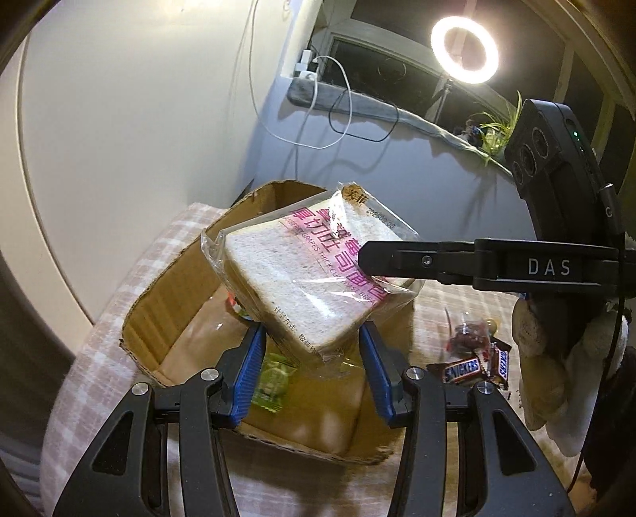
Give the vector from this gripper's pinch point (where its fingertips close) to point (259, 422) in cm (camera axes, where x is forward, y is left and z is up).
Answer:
(1.0, 3.7, -7.4)

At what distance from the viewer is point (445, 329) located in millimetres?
260

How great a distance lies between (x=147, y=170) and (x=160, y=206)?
5.9 cm

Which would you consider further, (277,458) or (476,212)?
(476,212)

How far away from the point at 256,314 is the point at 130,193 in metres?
0.20

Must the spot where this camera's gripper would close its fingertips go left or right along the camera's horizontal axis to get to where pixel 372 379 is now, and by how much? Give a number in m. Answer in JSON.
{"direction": "right", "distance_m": 0.022}

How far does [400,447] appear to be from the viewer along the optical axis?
14.7 cm

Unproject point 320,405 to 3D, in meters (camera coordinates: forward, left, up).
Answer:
(0.161, -0.005, -0.105)

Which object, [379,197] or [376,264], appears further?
[379,197]

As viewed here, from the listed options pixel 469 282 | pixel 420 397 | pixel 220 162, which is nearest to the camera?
pixel 420 397

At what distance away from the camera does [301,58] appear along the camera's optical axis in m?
0.59

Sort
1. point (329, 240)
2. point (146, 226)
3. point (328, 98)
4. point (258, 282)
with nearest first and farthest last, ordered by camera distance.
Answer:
point (258, 282) → point (329, 240) → point (146, 226) → point (328, 98)

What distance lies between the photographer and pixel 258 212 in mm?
272

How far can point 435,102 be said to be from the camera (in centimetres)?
66.5

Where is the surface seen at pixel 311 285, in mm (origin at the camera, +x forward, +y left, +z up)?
(114, 1, -10)

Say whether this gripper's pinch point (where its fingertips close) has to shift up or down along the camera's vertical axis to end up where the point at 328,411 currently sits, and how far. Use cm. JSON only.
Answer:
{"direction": "down", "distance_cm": 7.4}

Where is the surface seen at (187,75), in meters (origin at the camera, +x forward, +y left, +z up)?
(0.190, 0.145, 0.218)

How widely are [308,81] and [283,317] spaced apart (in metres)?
0.64

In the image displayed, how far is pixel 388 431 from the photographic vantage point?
0.11m

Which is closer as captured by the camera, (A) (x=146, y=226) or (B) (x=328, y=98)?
(A) (x=146, y=226)

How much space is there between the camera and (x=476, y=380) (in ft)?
0.65

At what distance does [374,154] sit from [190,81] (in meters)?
0.54

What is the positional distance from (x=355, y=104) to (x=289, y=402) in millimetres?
653

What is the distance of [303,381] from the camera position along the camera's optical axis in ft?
0.57

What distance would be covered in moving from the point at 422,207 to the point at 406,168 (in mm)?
143

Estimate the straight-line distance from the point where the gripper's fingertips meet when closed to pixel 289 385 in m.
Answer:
0.07

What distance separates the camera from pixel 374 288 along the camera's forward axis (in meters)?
0.12
